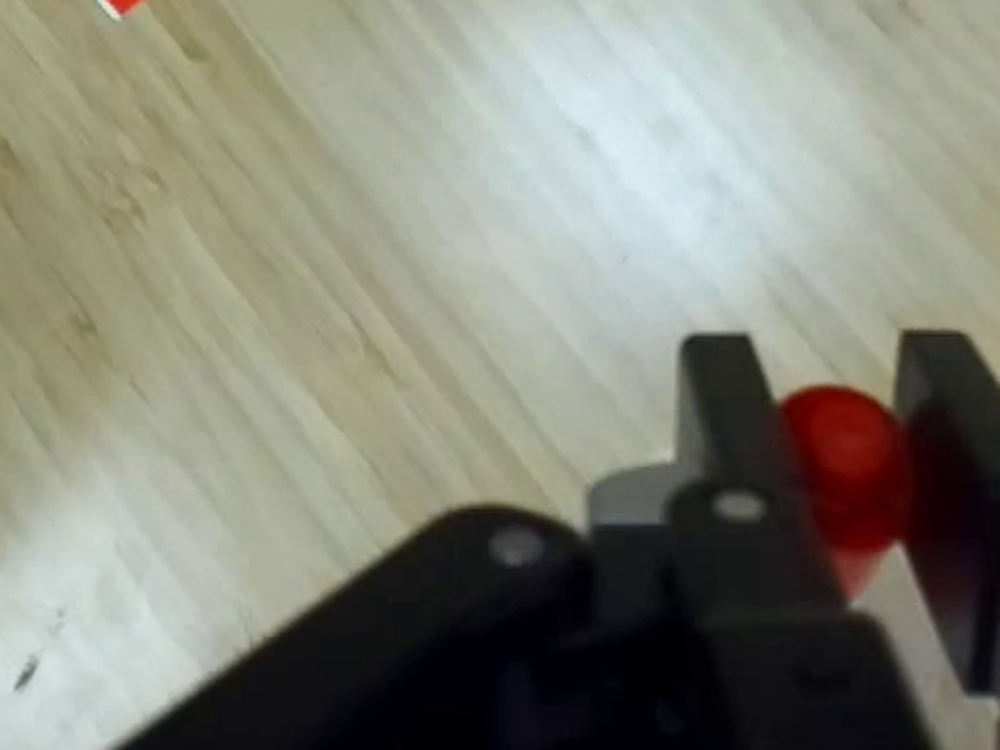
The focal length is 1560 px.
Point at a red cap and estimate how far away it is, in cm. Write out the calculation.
Location: (845, 433)
Endpoints: (830, 385), (883, 549)
Size in the image = sqrt((883 - 830)^2 + (549 - 385)^2) = 172 px
Real size: about 1.7 cm
Distance from the camera = focal length * real size / size in the image = 1560 * 1.7 / 172 = 15.4 cm
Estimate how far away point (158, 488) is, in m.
0.337
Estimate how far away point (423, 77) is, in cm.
34.3
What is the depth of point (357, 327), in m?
0.336
